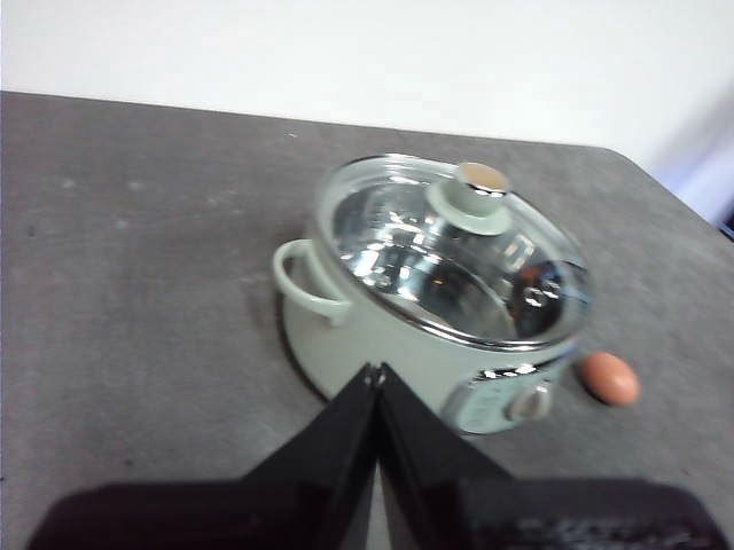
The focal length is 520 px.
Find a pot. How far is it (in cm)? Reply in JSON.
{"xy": [390, 345], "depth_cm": 34.7}
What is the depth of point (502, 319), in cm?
50.4
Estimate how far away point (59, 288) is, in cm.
44.1
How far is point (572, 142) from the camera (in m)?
1.11
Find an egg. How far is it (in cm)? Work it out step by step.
Position in the image: (609, 379)
Edge pixels: (592, 396), (626, 362)
Size in pixels = sqrt((626 - 592)^2 + (396 - 362)^2) = 48 px
Physical size ≈ 4.8 cm
Depth = focal length * physical size / size in pixels = 520 * 4.8 / 48 = 52.0 cm
